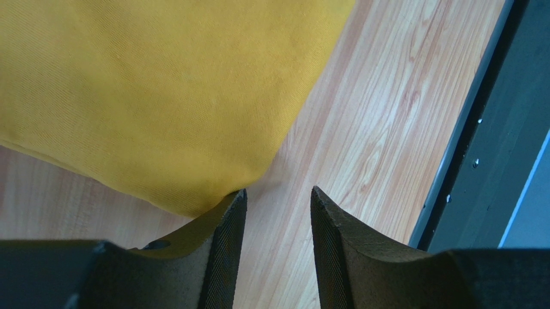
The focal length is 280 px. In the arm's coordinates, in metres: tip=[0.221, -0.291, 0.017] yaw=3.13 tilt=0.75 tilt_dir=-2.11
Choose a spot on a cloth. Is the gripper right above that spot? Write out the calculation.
Cloth: at (155, 87)
Going straight down, the gripper lands at: (268, 185)
Error right in the image ≈ -0.055 m
Error up in the image ≈ 0.054 m
Image right, in the arm's axes = (cos(yaw), sin(yaw)) = (cos(3.13), sin(3.13)) = (-1.000, 0.012)
Image up, in the arm's axes = (-sin(yaw), cos(yaw)) = (-0.012, -1.000)
Move = error right × image right + error up × image up = -0.055 × (-1.000, 0.012) + 0.054 × (-0.012, -1.000) = (0.054, -0.055) m
New position = tip + move = (0.221, -0.291) + (0.054, -0.055) = (0.275, -0.346) m
Distance to move = √(0.054² + (-0.055)²) = 0.077 m
Lined up (within 0.02 m)? 0.077 ≥ 0.02, so no
